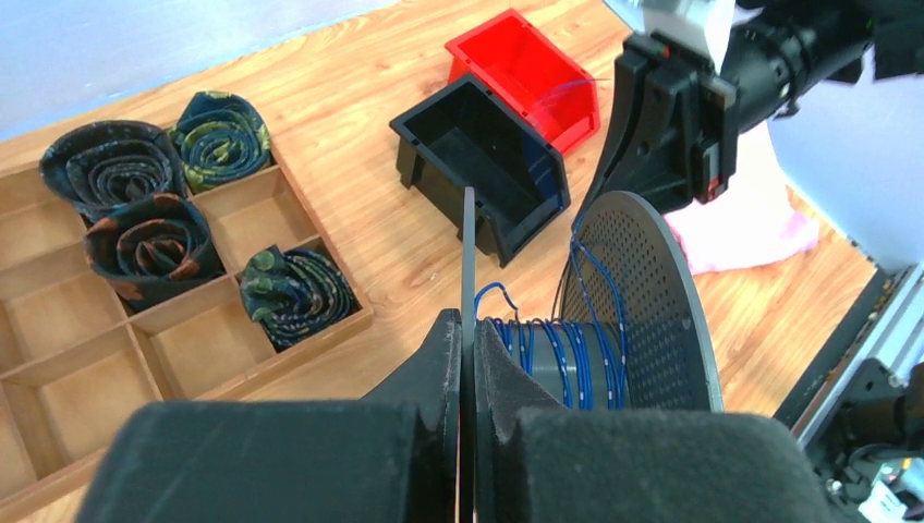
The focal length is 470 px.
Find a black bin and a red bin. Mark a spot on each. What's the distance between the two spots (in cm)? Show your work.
Black bin: at (470, 146), depth ≈ 57.2 cm
Red bin: at (501, 51), depth ≈ 60.6 cm
Difference across the image ≈ 13.8 cm
Depth difference = 60.6 - 57.2 = 3.4 cm
Straight-line distance = √(difference across the image² + depth difference²) = √(13.8² + 3.4²) = 14.2 cm
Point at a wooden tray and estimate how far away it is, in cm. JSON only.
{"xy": [94, 364], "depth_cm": 38.9}
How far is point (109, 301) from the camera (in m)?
0.411
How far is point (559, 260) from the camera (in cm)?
53.9
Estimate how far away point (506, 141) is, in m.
0.535
